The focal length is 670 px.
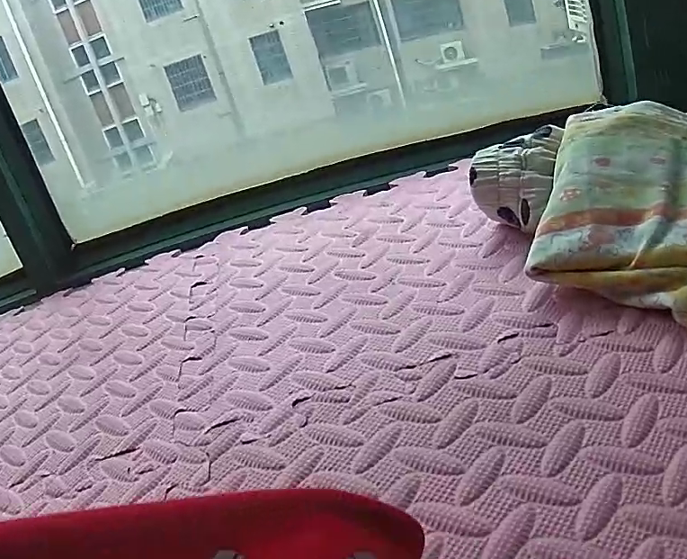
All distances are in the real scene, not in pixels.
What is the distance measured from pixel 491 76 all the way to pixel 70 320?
0.441 m

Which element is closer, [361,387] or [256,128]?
[361,387]

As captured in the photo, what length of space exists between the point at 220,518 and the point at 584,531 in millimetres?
131

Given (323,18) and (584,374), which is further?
(323,18)

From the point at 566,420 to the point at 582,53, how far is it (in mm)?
461

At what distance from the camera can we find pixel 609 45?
1.919 feet

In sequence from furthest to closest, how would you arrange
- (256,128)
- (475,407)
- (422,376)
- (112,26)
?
1. (256,128)
2. (112,26)
3. (422,376)
4. (475,407)

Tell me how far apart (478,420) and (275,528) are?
0.429ft

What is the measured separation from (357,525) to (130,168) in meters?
0.511

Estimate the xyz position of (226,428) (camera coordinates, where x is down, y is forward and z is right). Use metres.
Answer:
(0.077, 0.336, -0.061)

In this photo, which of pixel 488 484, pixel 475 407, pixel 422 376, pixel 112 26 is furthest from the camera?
pixel 112 26

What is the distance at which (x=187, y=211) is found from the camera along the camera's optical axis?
0.634m

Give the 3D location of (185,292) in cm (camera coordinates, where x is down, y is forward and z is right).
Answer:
(0.8, 50.0, -11.9)

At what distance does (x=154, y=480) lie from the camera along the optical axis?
312 mm

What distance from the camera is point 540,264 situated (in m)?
0.355

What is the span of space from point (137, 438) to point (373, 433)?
13.6 cm

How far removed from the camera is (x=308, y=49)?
59.0 cm

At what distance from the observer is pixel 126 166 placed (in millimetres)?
619

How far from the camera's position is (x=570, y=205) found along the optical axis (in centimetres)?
36.7

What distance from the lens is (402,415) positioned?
1.006ft

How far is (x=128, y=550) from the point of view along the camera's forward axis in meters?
0.184

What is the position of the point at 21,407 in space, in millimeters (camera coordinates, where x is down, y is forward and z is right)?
(82, 415, -221)
